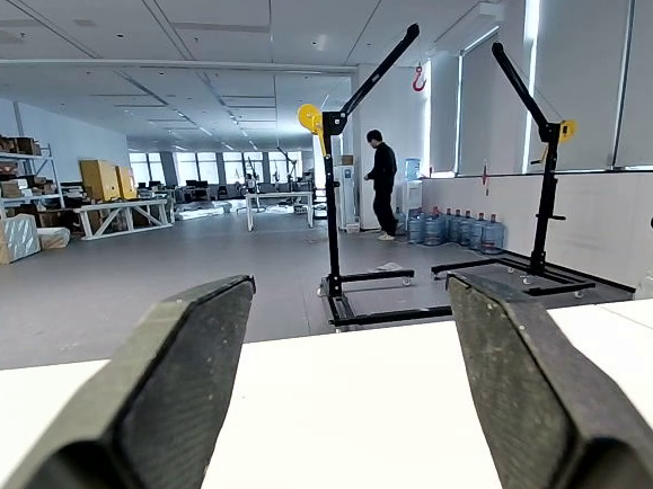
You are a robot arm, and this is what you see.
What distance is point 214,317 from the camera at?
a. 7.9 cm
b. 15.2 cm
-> a.
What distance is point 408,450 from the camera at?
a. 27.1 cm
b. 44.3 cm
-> a.
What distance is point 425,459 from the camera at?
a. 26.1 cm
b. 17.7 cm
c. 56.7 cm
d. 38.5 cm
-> a.
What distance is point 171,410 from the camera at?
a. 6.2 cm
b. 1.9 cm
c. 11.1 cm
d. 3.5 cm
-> a.
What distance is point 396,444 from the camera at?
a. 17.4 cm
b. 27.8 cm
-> b.
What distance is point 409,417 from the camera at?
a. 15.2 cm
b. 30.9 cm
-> b.
